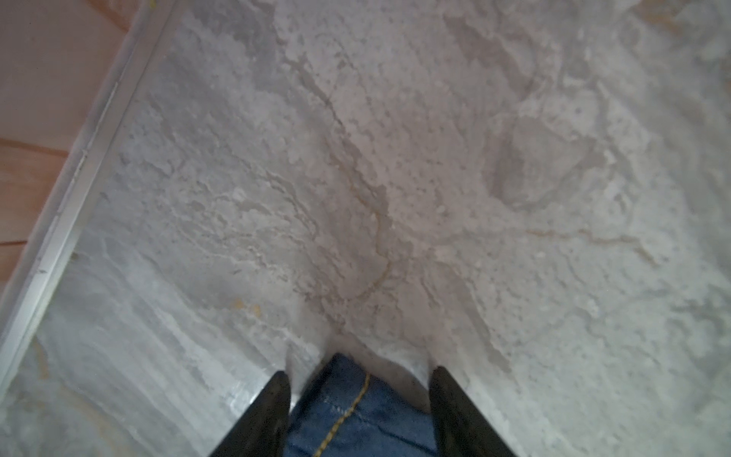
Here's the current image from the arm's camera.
TCP line-up move for the denim located at column 387, row 429 ... Right: 10 millimetres / down: 13 millimetres
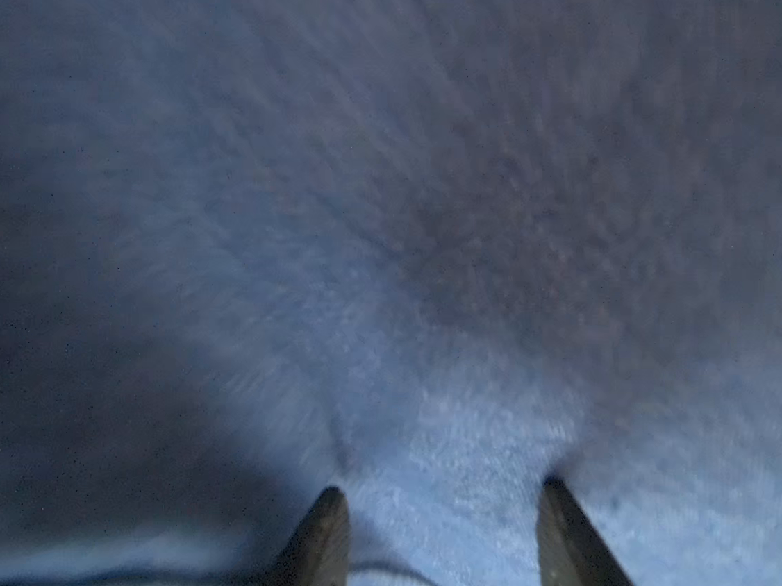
TCP line-up move for the denim located at column 419, row 162 ... Left: 3 millimetres / up: 71 millimetres
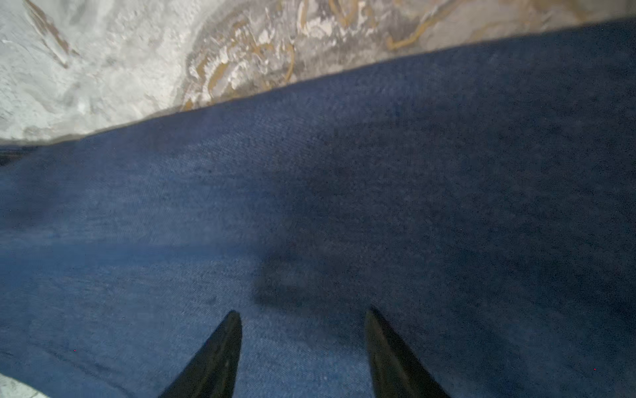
TCP line-up move for the denim located at column 425, row 187 ... Right: 46 millimetres / up: 52 millimetres
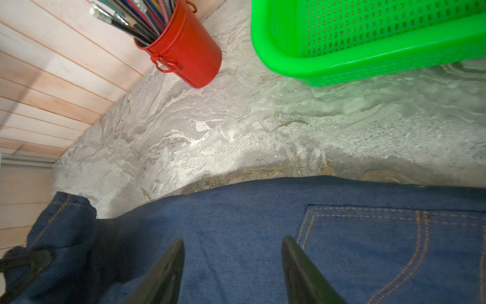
TCP line-up move for the green perforated basket located at column 324, row 42 ... Right: 124 millimetres / up: 107 millimetres
